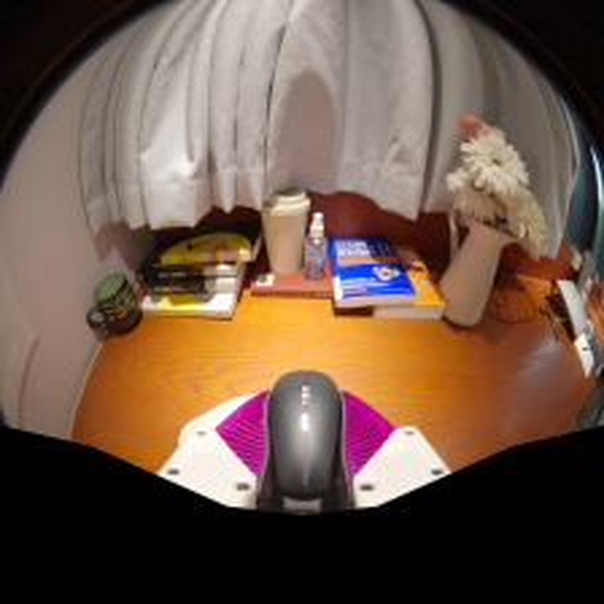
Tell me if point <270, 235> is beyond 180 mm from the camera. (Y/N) Y
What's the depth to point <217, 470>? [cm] 6.7 cm.
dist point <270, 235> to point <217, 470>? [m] It's about 0.401 m.
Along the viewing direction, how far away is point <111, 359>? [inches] That's 13.1 in.
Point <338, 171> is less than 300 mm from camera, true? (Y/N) N
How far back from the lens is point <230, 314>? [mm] Roughly 414 mm from the viewpoint.
